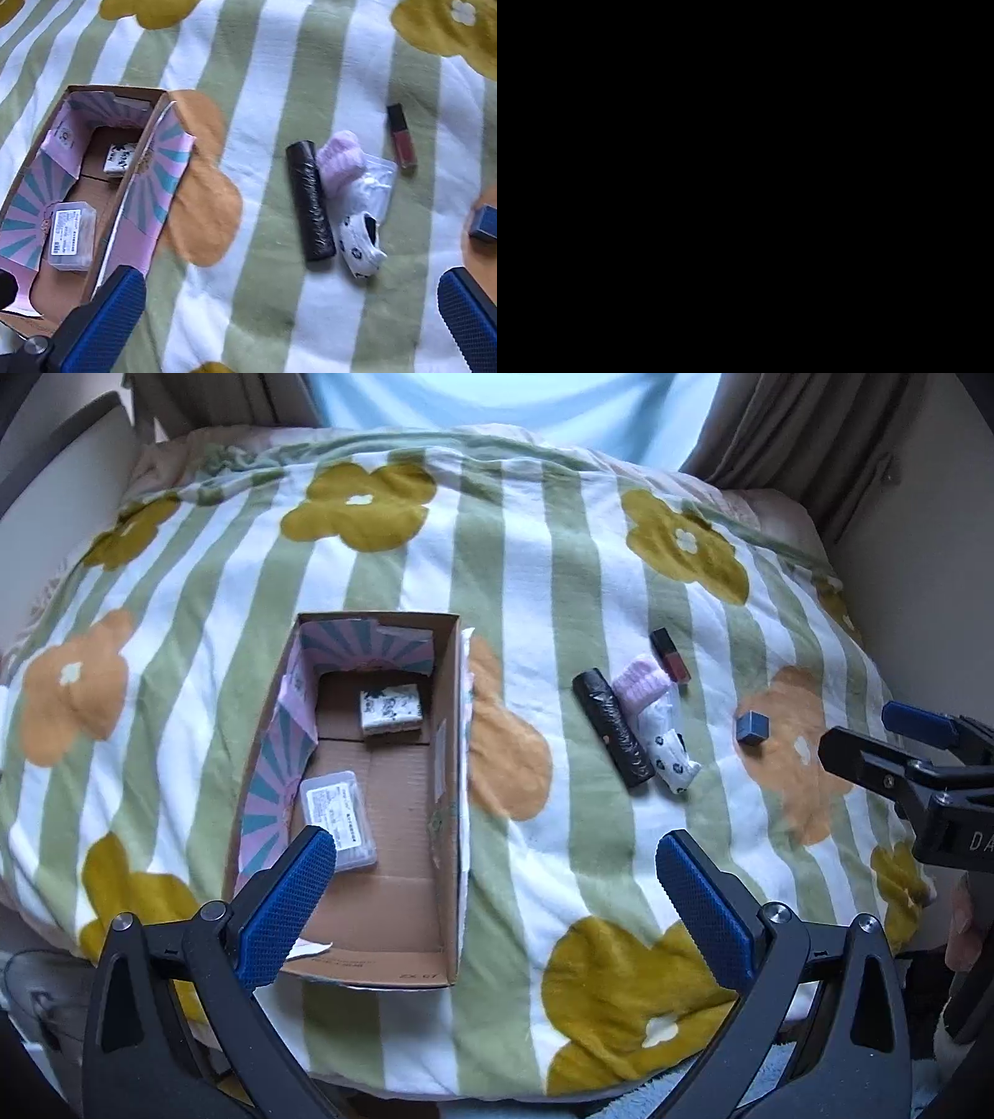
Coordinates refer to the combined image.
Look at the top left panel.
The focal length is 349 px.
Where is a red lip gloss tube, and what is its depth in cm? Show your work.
Pixel: (400, 135)
Edge pixels: (394, 103), (408, 175)
Size in pixels = √((408 - 394)² + (175 - 103)²) = 73 px
Real size ≈ 9.5 cm
Depth = focal length × real size / size in pixels = 349 × 9.5 / 73 = 45.4 cm
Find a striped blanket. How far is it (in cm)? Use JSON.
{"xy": [288, 56], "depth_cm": 49.8}
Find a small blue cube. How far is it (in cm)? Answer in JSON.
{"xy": [488, 223], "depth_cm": 36.9}
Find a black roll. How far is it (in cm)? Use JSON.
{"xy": [310, 206], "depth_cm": 40.8}
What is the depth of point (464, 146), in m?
0.428
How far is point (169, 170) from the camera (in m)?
0.431
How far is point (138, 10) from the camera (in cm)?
55.5
